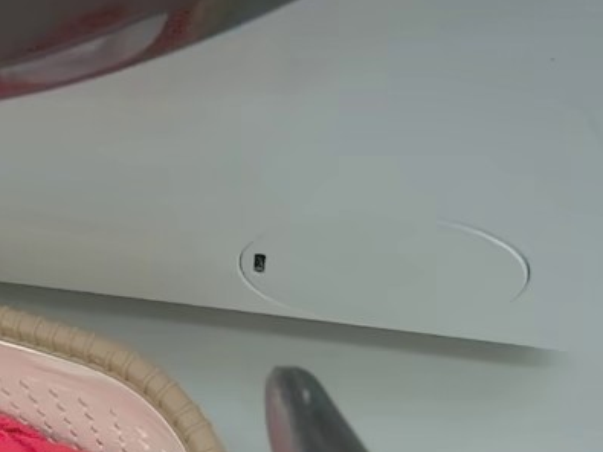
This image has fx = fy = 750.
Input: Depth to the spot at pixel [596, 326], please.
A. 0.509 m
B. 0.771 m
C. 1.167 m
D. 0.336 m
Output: D
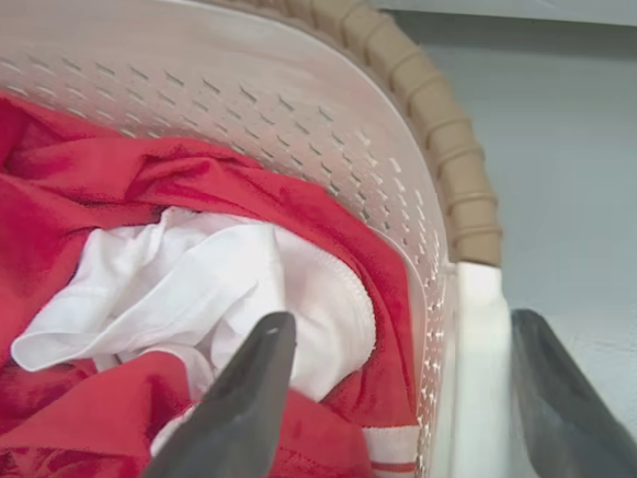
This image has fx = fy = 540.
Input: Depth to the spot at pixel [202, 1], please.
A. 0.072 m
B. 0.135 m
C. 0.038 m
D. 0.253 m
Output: B
